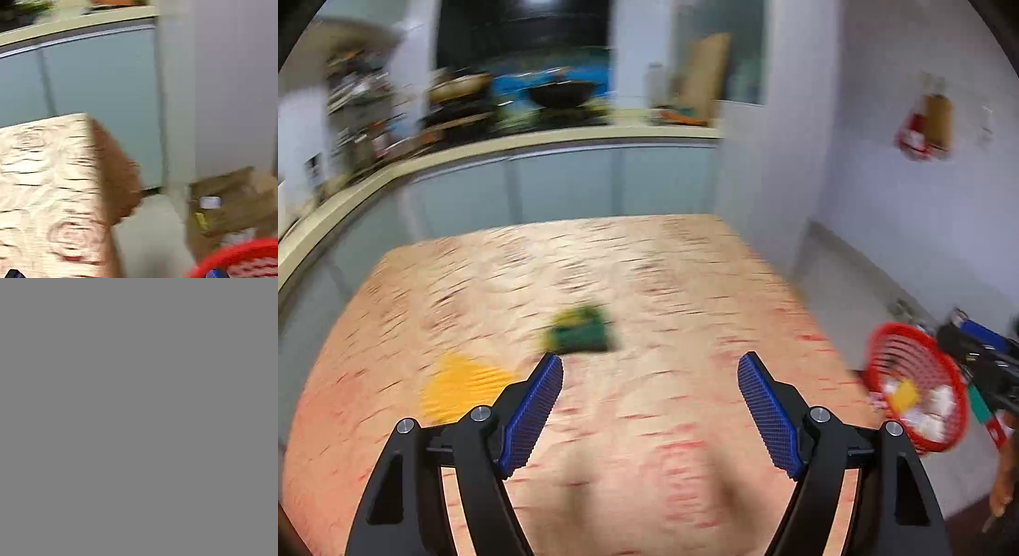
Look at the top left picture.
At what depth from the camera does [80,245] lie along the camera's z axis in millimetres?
277

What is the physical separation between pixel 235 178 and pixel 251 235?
0.202 metres

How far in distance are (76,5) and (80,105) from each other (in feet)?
1.795

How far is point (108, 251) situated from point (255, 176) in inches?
36.34

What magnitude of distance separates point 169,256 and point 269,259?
0.884 m

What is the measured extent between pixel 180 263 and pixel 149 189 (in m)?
0.412

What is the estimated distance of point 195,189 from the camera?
1.047 metres

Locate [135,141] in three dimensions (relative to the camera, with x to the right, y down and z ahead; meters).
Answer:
(-0.014, 0.010, 1.235)

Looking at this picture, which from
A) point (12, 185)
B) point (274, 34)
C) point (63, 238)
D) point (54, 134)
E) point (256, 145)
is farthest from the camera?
point (256, 145)

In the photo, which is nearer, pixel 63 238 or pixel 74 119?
pixel 63 238

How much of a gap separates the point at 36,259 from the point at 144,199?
1.142m

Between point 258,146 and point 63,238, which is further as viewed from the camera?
point 258,146

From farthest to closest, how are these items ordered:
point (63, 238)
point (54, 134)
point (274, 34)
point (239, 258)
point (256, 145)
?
point (256, 145) → point (274, 34) → point (54, 134) → point (63, 238) → point (239, 258)

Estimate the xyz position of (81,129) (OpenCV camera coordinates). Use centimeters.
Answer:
(-8.6, -1.5, 48.5)

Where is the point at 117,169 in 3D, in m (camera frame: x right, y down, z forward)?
(-0.041, 0.056, 0.610)

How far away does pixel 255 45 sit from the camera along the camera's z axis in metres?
0.882

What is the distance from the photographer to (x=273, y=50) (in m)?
0.904

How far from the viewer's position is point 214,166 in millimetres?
1051

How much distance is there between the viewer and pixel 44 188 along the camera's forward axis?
36.0cm

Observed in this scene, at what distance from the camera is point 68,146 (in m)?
0.443

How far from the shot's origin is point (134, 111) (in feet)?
3.854

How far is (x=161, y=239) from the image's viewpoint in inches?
46.11

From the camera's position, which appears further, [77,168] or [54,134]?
[54,134]
